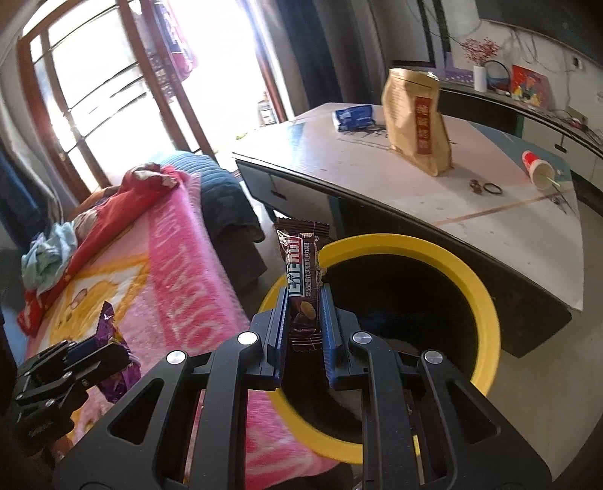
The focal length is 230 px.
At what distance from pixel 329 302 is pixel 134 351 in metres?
0.26

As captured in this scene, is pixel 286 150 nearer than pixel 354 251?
No

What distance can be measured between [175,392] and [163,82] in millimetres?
1800

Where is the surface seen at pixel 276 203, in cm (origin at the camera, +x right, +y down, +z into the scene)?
(-10.3, -15.3, 96.7)

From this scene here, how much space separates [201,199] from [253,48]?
1.56m

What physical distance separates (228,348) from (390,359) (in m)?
0.06

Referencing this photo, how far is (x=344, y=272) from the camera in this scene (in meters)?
0.32

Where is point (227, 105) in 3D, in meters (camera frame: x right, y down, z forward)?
(-0.821, -1.497, 2.185)

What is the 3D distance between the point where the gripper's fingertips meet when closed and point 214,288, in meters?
0.17

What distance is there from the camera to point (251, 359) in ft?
0.24

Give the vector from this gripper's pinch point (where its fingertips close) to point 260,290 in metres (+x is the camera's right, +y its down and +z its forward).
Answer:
(-0.173, 0.177, 0.837)

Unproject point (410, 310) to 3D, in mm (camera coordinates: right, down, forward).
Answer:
(174, 112, 329)

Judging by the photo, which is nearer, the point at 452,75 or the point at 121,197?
the point at 121,197

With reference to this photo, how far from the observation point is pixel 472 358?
17.6 centimetres

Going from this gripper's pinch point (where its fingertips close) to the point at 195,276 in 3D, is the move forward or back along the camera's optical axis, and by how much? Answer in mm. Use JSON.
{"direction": "forward", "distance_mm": 136}

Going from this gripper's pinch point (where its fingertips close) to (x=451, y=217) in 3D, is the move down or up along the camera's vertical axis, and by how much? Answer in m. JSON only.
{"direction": "up", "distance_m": 0.081}

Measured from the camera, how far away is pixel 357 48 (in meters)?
1.42

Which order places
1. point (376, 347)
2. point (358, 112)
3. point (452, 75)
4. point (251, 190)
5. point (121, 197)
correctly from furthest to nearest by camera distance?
point (452, 75)
point (251, 190)
point (358, 112)
point (121, 197)
point (376, 347)

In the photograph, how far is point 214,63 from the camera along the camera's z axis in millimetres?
1710

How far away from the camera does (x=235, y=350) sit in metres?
0.07

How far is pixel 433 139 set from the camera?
1.443 feet

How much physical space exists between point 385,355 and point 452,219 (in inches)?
16.68

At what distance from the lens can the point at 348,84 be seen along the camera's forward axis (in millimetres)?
1686

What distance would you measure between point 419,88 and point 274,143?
65.3cm

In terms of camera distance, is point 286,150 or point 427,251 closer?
point 427,251

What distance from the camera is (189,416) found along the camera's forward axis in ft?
0.17

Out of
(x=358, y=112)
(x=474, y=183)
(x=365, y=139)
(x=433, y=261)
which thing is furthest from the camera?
(x=358, y=112)
